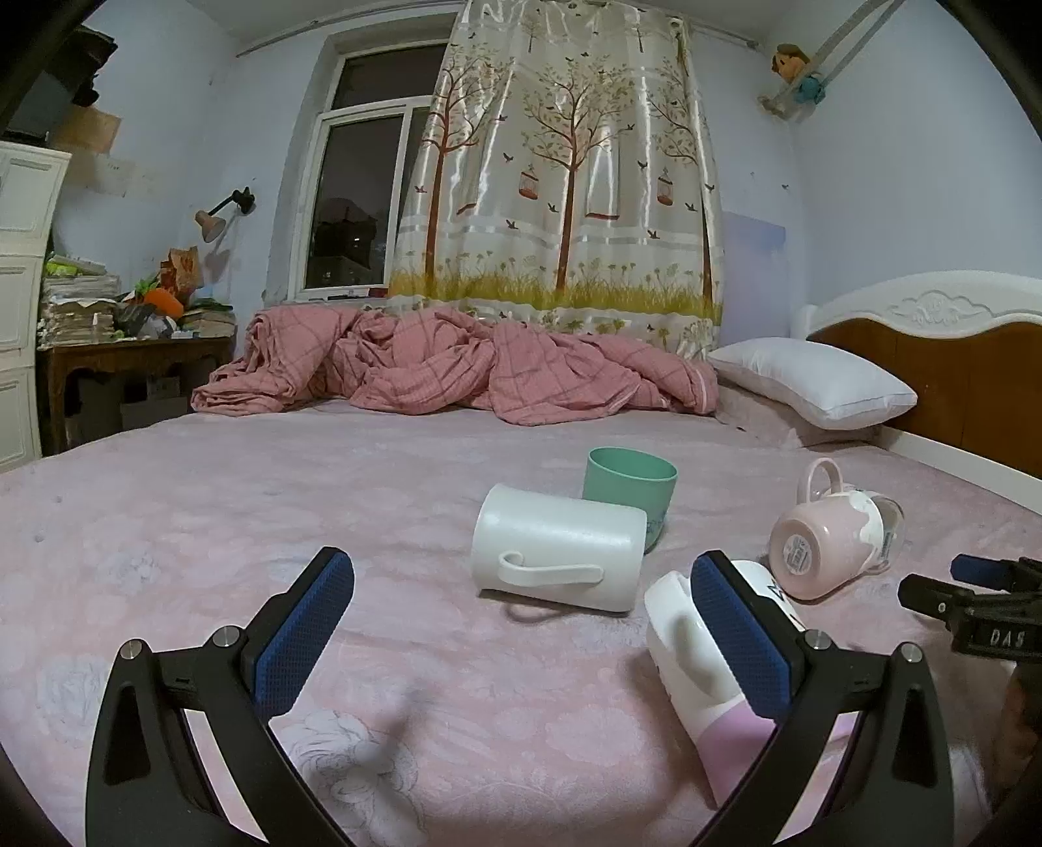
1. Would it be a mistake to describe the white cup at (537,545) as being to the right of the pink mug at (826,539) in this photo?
Yes
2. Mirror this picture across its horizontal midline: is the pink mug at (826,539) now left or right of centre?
Right
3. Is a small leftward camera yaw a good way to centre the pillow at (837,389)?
No
